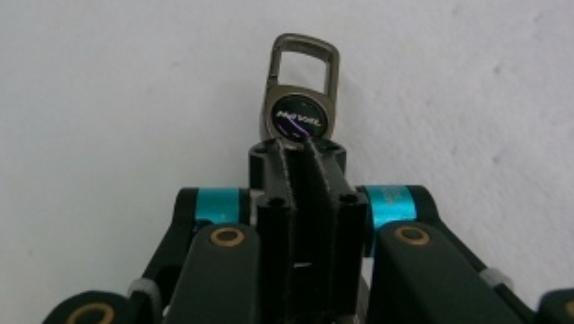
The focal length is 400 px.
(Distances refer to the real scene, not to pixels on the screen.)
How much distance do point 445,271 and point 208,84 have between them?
0.369ft

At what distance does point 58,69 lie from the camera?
0.511 ft

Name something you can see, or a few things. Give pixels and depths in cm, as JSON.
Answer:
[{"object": "small metal keychain clasp", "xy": [302, 97], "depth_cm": 12.2}]

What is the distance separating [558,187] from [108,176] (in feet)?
0.499

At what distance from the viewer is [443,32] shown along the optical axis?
154 mm

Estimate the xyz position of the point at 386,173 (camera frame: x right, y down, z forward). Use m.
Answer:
(0.033, 0.004, 0.140)

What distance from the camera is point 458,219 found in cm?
13.4

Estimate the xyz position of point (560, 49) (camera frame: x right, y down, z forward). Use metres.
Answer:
(0.096, -0.040, 0.150)

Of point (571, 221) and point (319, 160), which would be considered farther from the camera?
point (571, 221)

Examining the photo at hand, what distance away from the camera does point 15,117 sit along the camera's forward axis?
0.151 m

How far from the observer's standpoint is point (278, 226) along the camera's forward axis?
0.082 m

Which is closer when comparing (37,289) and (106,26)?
(37,289)

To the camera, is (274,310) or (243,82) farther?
(243,82)

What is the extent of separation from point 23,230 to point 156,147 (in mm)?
57

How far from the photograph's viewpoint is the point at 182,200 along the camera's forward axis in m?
0.090

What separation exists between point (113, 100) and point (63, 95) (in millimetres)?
22

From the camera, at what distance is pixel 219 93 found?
15.0cm

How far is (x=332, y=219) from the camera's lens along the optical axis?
0.083m
